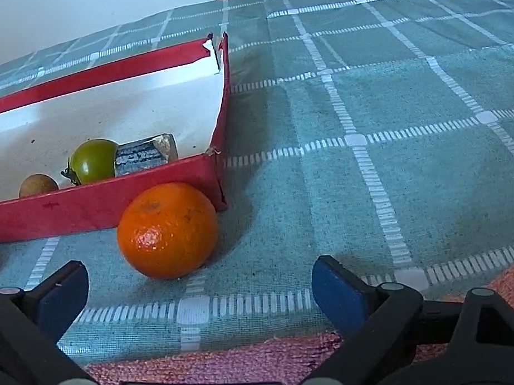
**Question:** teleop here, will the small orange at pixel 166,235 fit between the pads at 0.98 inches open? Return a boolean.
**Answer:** false

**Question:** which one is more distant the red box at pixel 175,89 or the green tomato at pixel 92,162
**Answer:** The red box lies farther out.

